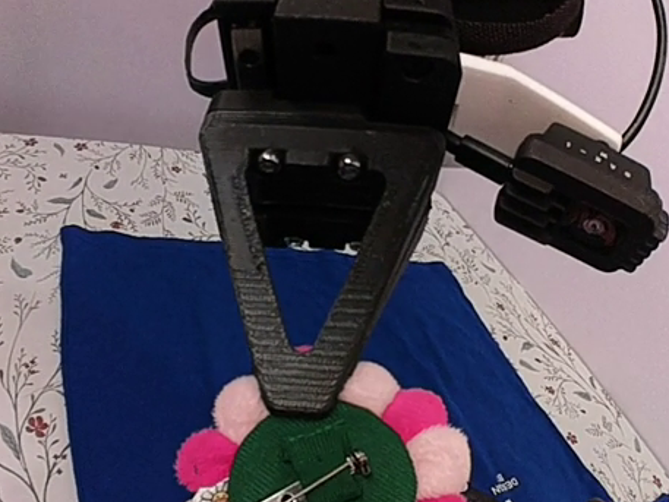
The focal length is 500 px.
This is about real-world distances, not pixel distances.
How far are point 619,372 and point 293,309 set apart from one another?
437 mm

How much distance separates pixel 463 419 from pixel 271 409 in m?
0.377

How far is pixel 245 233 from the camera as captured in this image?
0.401ft

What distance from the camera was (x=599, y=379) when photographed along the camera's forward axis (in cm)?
59.3

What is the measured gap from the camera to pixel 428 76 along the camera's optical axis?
0.116 m

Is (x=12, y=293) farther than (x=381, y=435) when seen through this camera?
Yes

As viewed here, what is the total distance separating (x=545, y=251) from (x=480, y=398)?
1.005ft

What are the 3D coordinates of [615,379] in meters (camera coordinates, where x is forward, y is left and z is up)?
(0.572, -0.370, -0.169)

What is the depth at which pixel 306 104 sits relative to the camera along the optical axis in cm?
13.3

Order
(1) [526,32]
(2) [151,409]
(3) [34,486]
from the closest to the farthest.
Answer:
(1) [526,32] < (3) [34,486] < (2) [151,409]

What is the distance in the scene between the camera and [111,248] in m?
0.430

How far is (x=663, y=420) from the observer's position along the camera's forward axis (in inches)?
19.90

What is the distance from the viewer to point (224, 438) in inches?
4.26

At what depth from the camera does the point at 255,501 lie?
98 millimetres

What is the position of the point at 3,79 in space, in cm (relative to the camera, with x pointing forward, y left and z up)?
(50.7, 41.5, 21.5)

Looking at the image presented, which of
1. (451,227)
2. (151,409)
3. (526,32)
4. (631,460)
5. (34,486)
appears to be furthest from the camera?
(451,227)

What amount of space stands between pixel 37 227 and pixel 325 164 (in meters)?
0.398

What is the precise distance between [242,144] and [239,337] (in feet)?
1.015

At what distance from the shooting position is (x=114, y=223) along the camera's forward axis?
1.533 ft

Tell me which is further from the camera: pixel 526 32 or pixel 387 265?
pixel 526 32

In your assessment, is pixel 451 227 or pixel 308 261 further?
pixel 451 227

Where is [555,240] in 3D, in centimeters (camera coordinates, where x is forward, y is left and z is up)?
(15.4, -7.3, 0.4)

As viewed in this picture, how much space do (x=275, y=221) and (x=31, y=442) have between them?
0.252 metres
